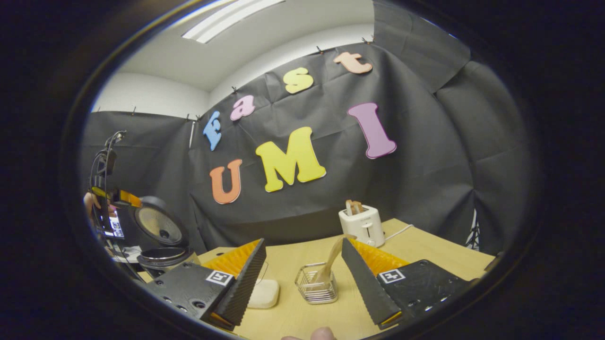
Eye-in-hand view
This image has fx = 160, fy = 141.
The camera is separated from the surface at (216,135) by 107 centimetres.
Along the depth axis, the surface at (241,123) lies beyond the surface at (418,137) by 42 centimetres.
The Euclidean distance from the surface at (238,236) to the surface at (298,198) measures 53 centimetres.
